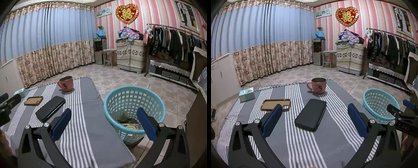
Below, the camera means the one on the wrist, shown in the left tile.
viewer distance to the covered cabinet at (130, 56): 188 cm
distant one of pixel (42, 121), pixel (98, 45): pixel (98, 45)
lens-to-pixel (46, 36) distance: 154 cm
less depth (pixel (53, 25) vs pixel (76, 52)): pixel (53, 25)
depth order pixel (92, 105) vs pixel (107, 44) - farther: pixel (107, 44)
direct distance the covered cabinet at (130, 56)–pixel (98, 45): 137 cm
